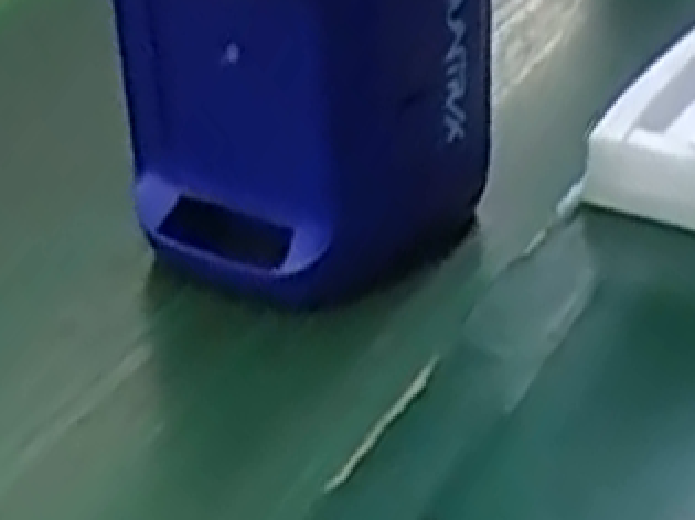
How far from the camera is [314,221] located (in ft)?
2.806

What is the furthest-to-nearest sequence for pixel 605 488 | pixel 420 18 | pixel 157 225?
pixel 157 225 → pixel 420 18 → pixel 605 488

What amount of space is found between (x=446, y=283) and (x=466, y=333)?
0.177 ft

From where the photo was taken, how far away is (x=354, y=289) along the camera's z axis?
0.862 metres

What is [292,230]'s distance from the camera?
33.53 inches

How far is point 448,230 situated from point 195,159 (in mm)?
144

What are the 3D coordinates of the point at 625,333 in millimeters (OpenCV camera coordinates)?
(149, 40, 853)

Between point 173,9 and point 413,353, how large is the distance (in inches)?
8.57

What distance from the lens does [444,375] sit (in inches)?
30.69

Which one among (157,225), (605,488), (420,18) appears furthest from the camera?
(157,225)

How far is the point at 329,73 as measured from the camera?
80.7 centimetres

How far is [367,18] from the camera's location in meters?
0.798

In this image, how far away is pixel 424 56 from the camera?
32.12 inches

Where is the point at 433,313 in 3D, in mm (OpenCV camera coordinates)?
(43, 27, 811)

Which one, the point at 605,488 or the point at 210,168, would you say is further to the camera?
the point at 210,168

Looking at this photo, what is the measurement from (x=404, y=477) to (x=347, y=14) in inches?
9.08

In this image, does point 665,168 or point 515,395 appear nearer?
point 515,395

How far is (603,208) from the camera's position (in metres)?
0.950

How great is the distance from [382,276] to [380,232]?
0.090 ft

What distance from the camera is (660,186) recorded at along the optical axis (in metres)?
0.931

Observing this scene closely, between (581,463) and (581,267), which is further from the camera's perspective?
(581,267)

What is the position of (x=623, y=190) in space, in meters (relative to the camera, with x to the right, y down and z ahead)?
(0.164, -0.041, 0.949)

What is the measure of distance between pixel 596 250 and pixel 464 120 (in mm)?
107
